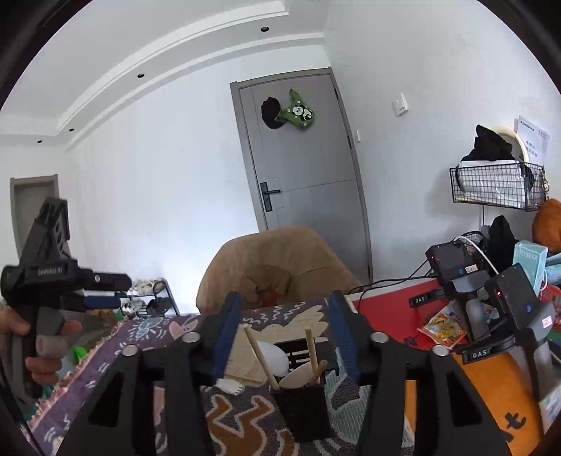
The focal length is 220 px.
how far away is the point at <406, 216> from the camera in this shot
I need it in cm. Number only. 100
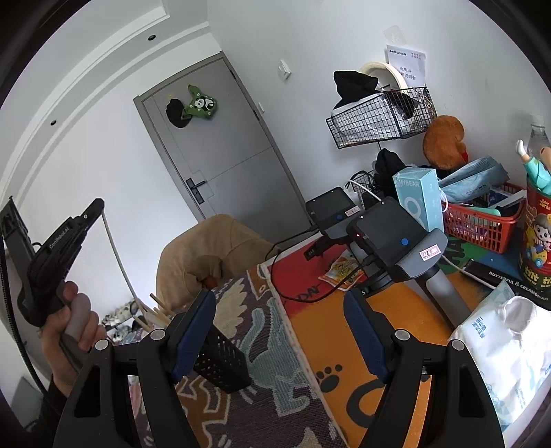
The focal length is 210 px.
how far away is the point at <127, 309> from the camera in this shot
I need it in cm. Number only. 152
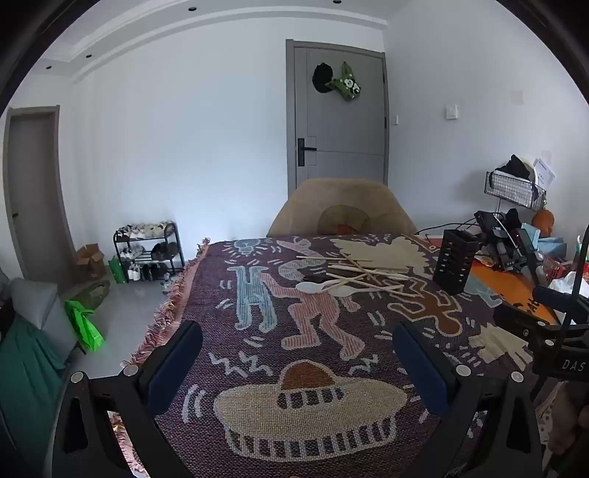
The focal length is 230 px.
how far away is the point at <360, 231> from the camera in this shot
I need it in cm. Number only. 86
